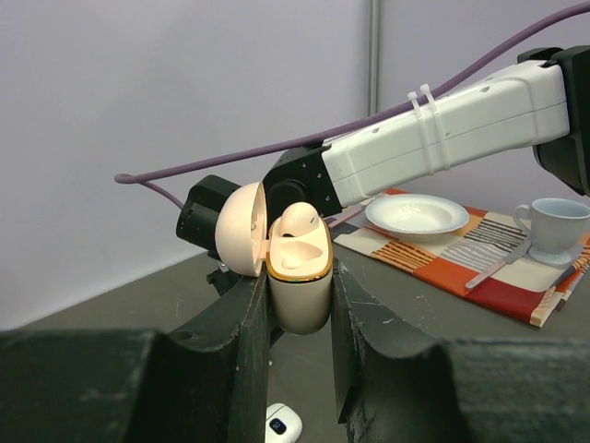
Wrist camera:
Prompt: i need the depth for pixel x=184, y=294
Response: 0.612 meters

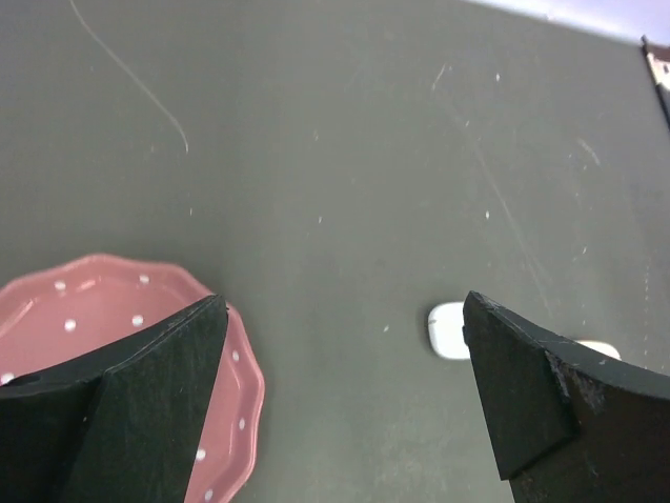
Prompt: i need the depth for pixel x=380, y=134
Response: 0.403 meters

